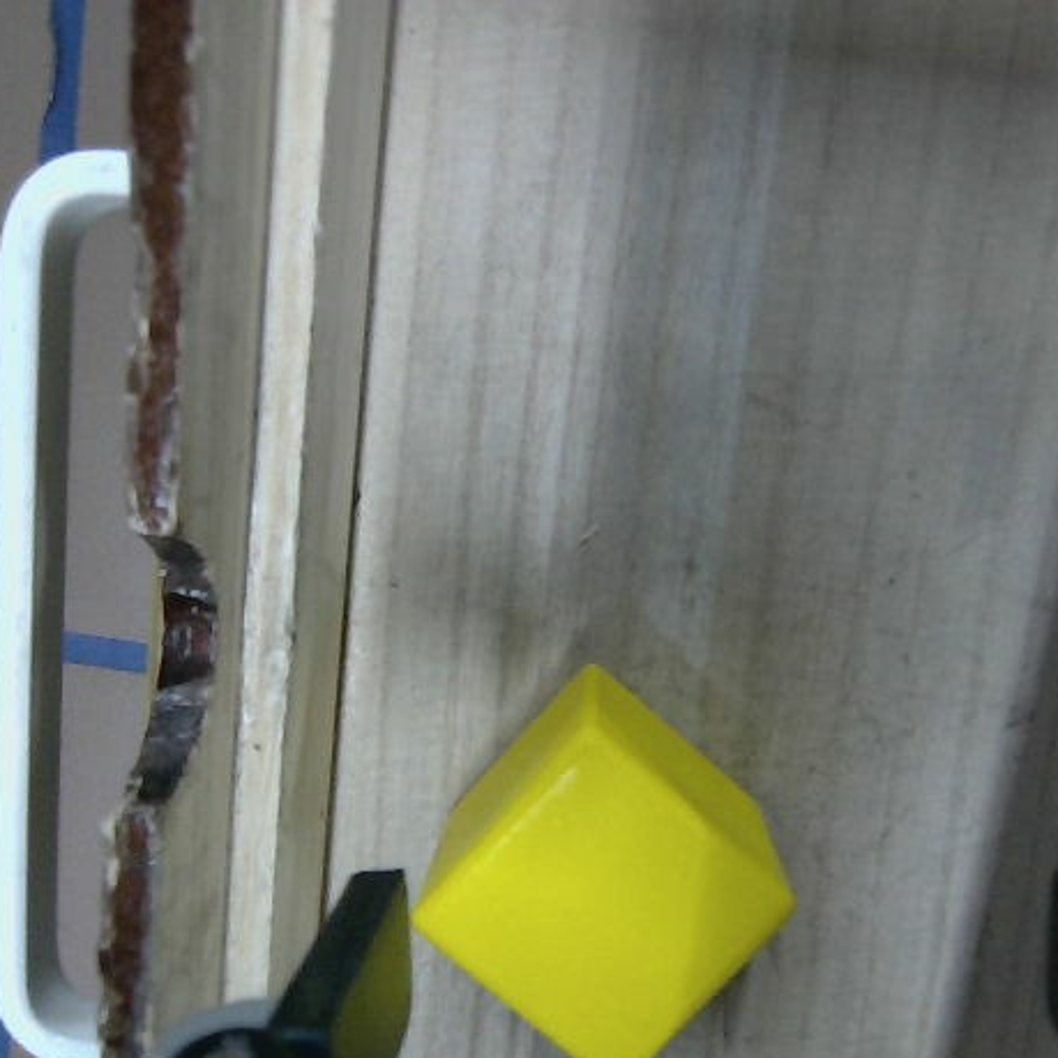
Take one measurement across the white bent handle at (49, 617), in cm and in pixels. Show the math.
Actual span ≈ 16.6 cm
Endpoints: (34, 1055), (65, 158)
Apparent span = √((65 - 34)² + (1055 - 158)²) = 898 px
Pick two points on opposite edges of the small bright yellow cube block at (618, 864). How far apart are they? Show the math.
Actual span ≈ 6.1 cm
Endpoints: (501, 997), (709, 763)
Apparent span = √((709 - 501)² + (997 - 763)²) = 313 px
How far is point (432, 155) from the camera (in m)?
0.222
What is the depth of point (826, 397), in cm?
23.0
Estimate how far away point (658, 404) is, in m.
0.231
